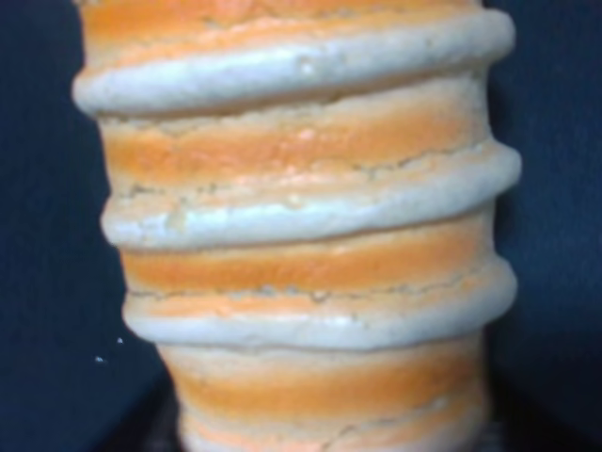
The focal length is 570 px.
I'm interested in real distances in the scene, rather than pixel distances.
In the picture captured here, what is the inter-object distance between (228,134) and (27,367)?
3.39 inches

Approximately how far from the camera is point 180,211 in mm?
78

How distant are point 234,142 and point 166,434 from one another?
4.9 centimetres

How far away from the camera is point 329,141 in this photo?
0.07m

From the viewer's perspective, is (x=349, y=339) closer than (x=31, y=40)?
Yes

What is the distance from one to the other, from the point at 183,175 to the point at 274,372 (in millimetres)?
30

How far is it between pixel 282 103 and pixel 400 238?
0.02m

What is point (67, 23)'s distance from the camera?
11.2cm

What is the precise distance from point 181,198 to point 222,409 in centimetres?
3.2

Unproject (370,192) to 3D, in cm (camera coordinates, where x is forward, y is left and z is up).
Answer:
(7.4, -0.9, 0.5)

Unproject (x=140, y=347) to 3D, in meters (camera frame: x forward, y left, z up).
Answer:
(0.127, 0.036, -0.026)

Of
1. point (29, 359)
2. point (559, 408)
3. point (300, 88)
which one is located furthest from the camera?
point (29, 359)

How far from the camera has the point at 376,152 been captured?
0.07m

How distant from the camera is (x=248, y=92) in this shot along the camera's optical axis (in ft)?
0.23

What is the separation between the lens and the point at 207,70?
0.232ft

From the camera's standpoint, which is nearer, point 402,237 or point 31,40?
point 402,237

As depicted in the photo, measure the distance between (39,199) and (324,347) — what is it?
0.07 m

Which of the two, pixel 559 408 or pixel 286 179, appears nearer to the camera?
pixel 286 179

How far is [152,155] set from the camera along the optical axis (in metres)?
0.08

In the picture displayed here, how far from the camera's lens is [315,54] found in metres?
0.07

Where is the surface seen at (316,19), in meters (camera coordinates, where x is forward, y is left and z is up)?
(0.070, -0.002, 0.025)

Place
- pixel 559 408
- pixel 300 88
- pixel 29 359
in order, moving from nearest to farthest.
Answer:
pixel 300 88
pixel 559 408
pixel 29 359

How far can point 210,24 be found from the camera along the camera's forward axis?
72 millimetres
